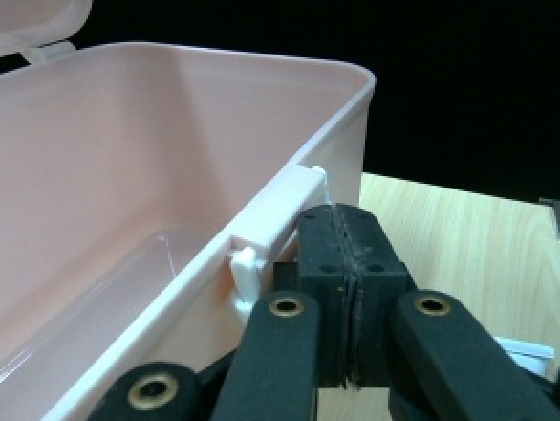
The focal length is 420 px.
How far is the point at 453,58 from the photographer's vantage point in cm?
63.9

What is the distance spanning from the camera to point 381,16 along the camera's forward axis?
0.658m

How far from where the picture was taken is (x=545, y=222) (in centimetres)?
28.0

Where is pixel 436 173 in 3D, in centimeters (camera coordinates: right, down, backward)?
(29.5, -7.0, -76.4)

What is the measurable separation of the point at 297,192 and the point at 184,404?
0.156ft

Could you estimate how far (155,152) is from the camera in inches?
10.27

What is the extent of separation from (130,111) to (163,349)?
20.6 centimetres

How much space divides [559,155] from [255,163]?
636 millimetres

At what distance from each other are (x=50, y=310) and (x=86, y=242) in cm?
4.1

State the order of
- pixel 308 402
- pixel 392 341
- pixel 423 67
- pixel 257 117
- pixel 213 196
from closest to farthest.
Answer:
pixel 308 402 < pixel 392 341 < pixel 257 117 < pixel 213 196 < pixel 423 67

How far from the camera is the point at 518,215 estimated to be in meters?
0.289

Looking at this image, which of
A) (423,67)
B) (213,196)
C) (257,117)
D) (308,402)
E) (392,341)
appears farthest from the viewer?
(423,67)

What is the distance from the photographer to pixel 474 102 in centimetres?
66.0

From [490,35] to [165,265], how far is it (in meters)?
0.590

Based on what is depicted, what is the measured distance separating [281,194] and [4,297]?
18.9cm

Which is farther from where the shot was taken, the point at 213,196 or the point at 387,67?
the point at 387,67

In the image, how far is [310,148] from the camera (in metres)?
0.102

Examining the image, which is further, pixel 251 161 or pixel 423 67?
pixel 423 67

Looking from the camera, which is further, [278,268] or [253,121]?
[253,121]

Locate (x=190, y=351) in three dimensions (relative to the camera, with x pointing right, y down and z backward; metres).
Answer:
(-0.016, 0.026, -0.077)

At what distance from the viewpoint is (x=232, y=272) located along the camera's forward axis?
0.076 metres

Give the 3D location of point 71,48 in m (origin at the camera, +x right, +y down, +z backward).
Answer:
(-0.106, -0.082, -0.214)

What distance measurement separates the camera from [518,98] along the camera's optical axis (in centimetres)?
62.8
